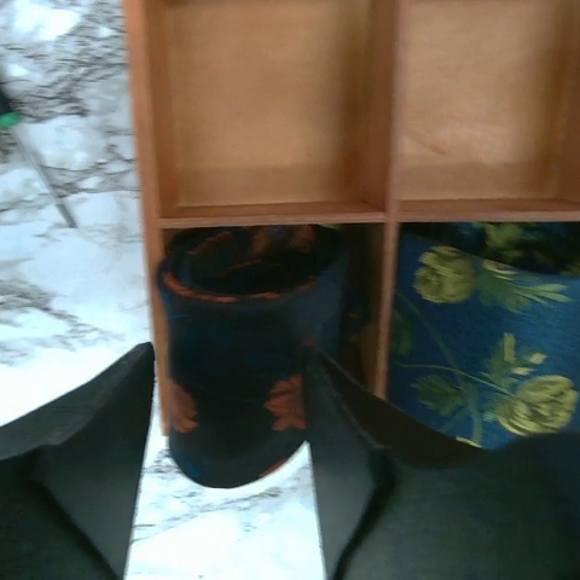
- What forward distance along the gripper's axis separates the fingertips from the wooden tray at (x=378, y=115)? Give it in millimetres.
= 81
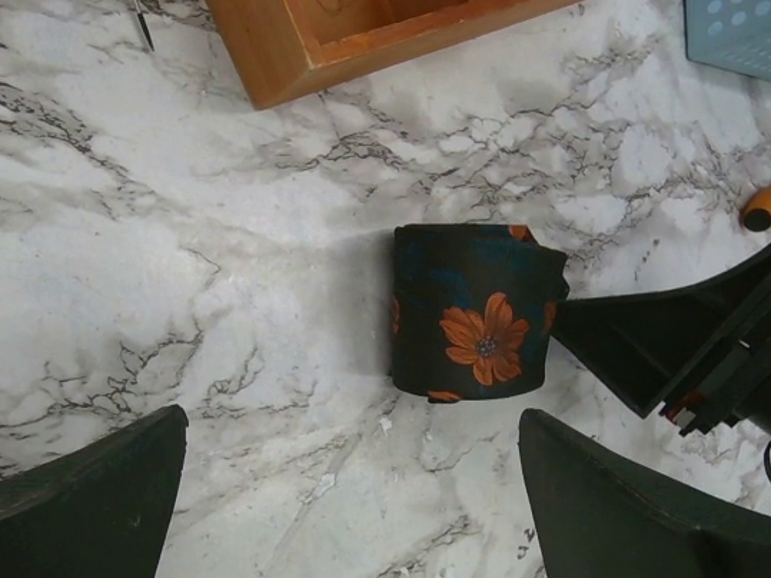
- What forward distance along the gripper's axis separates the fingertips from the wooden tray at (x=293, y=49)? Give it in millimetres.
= 121
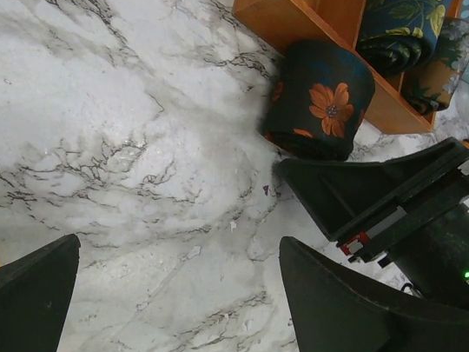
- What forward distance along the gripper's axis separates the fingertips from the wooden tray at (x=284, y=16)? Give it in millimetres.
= 173
